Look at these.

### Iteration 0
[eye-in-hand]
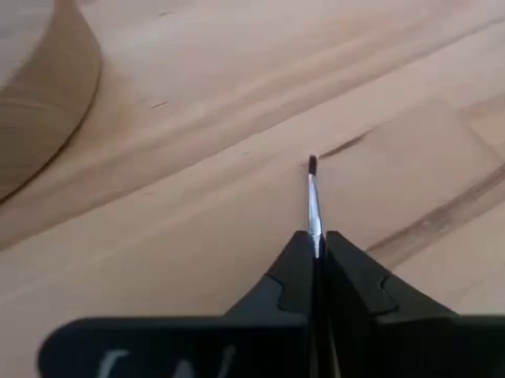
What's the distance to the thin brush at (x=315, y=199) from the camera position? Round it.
Looks like 0.10 m.

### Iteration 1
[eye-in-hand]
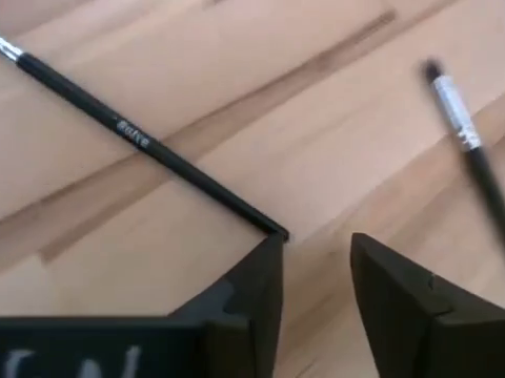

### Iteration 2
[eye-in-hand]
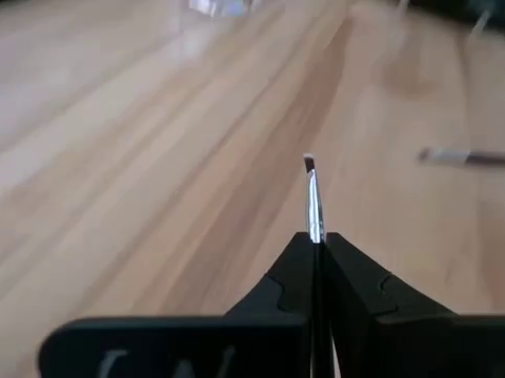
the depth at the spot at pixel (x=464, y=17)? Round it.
It's about 0.44 m away.
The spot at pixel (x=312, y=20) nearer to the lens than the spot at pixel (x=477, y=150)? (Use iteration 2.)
No.

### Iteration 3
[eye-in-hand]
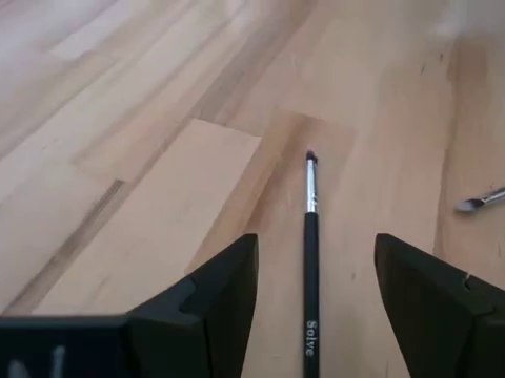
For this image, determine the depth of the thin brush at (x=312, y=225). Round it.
About 0.15 m from the camera.

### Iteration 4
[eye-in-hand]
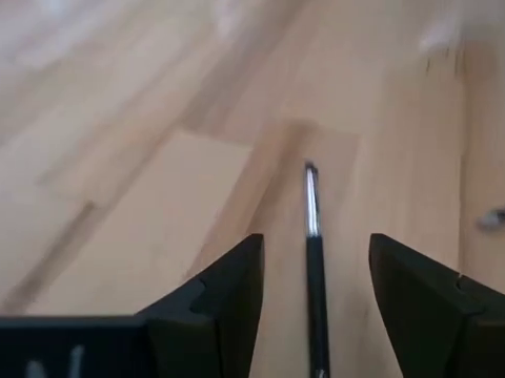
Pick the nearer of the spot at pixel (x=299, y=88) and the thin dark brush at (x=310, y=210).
It's the thin dark brush at (x=310, y=210).
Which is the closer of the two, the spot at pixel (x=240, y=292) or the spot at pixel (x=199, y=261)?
The spot at pixel (x=240, y=292) is nearer the lens.
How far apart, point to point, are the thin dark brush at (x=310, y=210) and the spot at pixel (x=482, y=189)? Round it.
Roughly 0.08 m in a straight line.

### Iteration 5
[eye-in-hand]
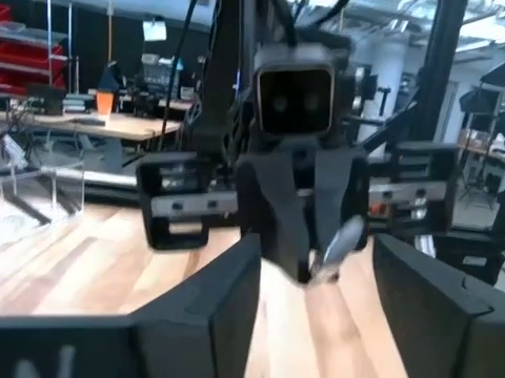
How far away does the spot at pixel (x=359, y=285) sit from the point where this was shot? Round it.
The camera is 0.42 m from the spot at pixel (x=359, y=285).
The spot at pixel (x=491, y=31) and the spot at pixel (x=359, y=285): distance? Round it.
~5.08 m
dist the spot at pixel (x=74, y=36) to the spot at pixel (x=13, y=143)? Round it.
Straight line: 4.36 m.
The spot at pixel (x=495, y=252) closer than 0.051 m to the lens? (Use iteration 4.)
No.
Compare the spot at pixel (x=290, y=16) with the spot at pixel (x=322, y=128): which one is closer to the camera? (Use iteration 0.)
It looks like the spot at pixel (x=322, y=128) is nearer.
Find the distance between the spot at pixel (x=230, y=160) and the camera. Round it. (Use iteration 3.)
I'd estimate 0.17 m.
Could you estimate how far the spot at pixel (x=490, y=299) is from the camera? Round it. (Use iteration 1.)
I'd say 0.12 m.
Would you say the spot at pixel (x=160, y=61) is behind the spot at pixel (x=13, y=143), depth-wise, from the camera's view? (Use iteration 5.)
Yes.
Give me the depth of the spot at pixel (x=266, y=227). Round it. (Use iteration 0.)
It's 0.10 m away.
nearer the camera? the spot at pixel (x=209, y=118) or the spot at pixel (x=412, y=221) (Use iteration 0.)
The spot at pixel (x=412, y=221) is nearer.
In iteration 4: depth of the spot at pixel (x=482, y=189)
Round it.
Maybe 0.14 m.
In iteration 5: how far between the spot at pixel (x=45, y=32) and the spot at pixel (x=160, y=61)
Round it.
Close to 1.25 m.
